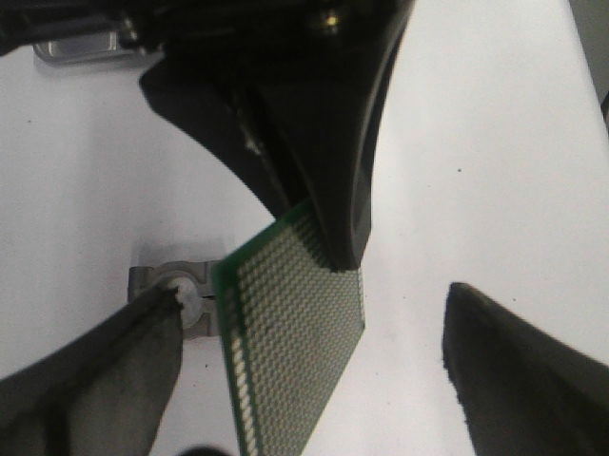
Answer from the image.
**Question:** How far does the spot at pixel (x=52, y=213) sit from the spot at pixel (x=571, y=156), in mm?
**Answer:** 293

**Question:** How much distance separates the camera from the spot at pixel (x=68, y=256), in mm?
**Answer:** 266

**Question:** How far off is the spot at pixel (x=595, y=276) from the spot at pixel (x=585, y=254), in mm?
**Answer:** 12

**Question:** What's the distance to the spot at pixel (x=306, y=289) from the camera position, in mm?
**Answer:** 113

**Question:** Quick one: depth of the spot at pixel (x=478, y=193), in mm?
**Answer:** 253

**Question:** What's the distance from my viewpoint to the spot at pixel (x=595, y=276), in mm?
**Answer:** 238

